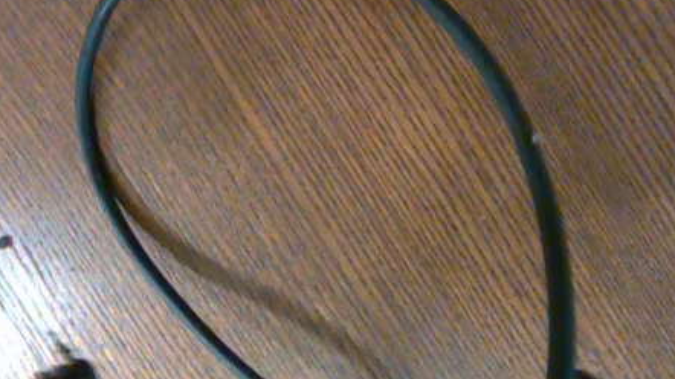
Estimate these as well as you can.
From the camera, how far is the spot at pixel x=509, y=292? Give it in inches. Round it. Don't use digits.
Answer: five inches
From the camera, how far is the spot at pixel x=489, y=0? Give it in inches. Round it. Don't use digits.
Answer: five inches
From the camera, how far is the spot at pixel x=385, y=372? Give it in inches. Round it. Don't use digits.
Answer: five inches
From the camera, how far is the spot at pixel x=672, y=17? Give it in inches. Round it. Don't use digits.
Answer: five inches
